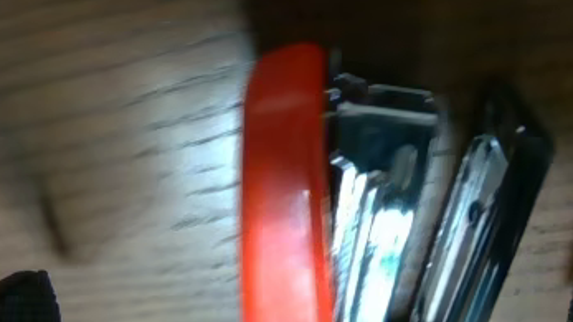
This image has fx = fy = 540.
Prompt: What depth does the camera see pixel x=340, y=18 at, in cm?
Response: 7.7

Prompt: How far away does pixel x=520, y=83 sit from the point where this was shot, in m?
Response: 0.080

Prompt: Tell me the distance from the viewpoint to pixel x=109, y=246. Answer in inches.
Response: 4.2

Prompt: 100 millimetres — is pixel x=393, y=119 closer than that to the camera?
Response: yes

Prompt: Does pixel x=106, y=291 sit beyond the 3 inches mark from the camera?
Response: yes

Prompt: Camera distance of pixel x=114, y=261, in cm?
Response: 10.9

